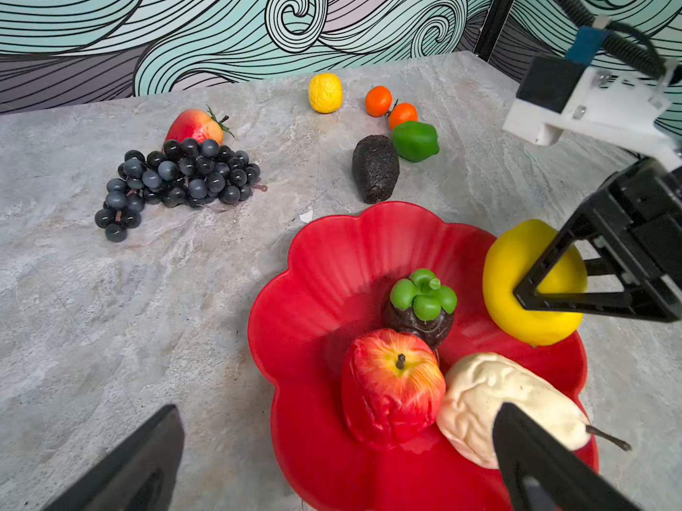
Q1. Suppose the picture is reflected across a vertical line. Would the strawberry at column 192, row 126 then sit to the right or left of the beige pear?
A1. right

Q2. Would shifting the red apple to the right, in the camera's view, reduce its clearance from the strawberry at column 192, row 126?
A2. no

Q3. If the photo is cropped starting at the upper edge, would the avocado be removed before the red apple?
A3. yes

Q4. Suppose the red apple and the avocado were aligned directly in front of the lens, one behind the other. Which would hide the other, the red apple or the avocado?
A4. the red apple

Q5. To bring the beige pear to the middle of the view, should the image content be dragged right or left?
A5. left

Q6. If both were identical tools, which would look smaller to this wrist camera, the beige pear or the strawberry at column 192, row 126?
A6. the strawberry

